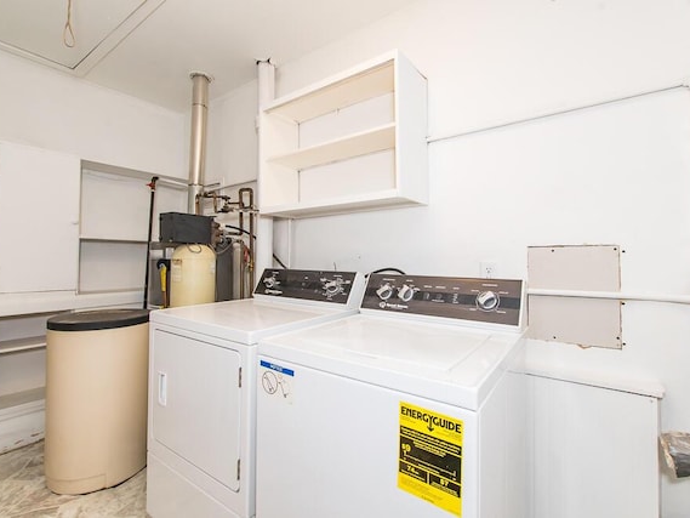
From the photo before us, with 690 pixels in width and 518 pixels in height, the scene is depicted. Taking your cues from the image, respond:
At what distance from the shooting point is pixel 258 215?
2133mm

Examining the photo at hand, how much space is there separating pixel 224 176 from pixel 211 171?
8.8 inches

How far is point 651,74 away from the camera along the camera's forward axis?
121 cm

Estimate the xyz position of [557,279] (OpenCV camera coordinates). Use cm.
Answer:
(88, 9, 136)

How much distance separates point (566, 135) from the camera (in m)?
1.36

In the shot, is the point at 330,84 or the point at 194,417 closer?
the point at 194,417

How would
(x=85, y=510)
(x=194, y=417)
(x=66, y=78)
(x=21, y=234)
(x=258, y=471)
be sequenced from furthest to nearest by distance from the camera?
(x=66, y=78), (x=21, y=234), (x=85, y=510), (x=194, y=417), (x=258, y=471)

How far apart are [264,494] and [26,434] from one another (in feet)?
6.94

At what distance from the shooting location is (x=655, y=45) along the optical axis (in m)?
1.21

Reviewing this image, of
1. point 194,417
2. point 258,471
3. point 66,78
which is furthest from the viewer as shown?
point 66,78

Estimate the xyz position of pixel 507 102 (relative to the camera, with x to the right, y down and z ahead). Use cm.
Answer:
(74, -71, 150)

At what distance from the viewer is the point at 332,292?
164cm

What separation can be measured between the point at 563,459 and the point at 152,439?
1739 mm

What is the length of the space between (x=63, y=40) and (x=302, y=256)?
6.70 ft

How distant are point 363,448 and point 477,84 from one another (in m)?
1.62

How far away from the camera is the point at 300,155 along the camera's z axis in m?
1.97

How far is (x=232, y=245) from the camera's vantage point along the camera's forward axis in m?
2.56

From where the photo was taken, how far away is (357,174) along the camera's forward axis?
6.49 feet

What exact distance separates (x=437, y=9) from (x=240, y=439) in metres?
2.16

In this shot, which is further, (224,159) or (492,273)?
(224,159)

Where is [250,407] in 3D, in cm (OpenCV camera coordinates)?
(-31, 49, 112)

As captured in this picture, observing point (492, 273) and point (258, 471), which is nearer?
point (258, 471)

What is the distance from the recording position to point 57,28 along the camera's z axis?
2.05 meters
